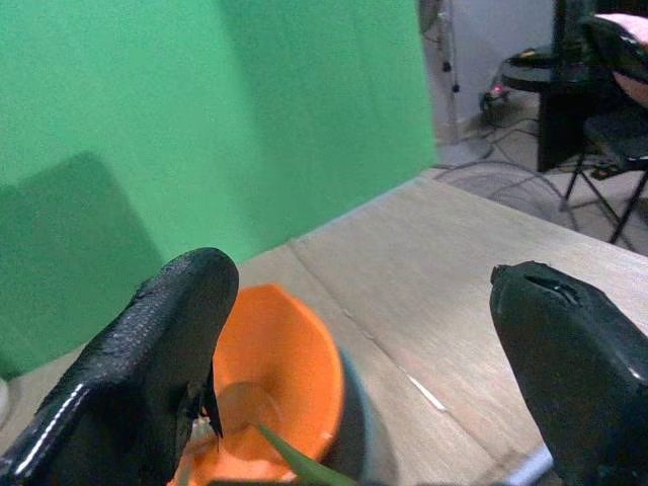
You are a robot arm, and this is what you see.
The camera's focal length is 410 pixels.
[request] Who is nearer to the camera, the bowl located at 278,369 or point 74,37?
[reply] bowl located at 278,369
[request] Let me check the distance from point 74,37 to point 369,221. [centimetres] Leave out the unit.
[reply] 33.7
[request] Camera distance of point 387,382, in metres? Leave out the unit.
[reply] 0.299
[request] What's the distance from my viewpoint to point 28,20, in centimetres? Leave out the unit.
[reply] 31.6
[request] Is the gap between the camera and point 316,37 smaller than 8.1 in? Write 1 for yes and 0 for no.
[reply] 0
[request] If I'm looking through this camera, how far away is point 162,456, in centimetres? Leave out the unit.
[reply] 6.7
